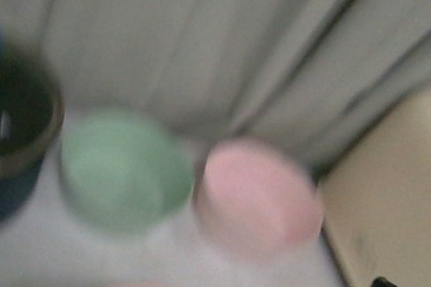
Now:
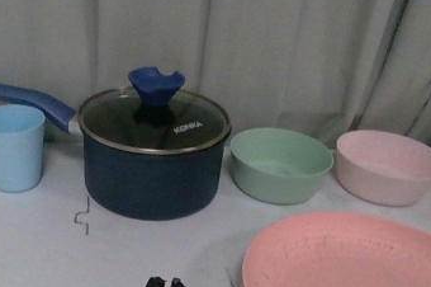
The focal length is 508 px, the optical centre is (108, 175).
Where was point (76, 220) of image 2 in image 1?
out of view
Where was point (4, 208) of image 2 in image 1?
out of view
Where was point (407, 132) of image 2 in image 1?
[296, 152]
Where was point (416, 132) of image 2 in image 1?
[305, 156]
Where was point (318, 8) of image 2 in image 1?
out of view
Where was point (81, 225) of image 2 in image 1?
out of view
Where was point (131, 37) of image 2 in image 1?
out of view
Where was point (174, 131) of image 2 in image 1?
out of view
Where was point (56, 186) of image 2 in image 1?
out of view
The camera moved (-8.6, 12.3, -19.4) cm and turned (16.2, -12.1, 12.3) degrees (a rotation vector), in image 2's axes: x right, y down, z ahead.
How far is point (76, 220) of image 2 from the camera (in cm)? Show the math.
In image 1: out of view, so can't triangulate
Depth ~ 55.0 cm
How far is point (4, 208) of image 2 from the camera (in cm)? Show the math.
In image 1: out of view, so can't triangulate
Depth ~ 56.4 cm
